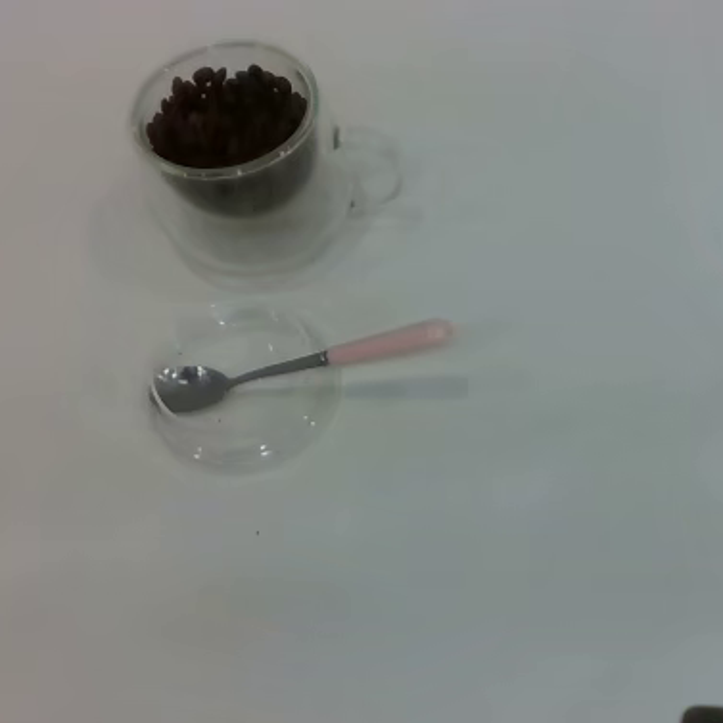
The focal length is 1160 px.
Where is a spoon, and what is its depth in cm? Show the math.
Pixel: (186, 388)
Edge pixels: (152, 394), (444, 342)
Size in pixels = sqrt((444 - 152)^2 + (394 - 342)^2) = 297 px
True size ≈ 14.0 cm
Depth = focal length * true size / size in pixels = 1160 * 14.0 / 297 = 54.7 cm
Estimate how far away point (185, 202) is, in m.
0.552
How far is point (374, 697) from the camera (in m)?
0.479
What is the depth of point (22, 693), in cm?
48.7
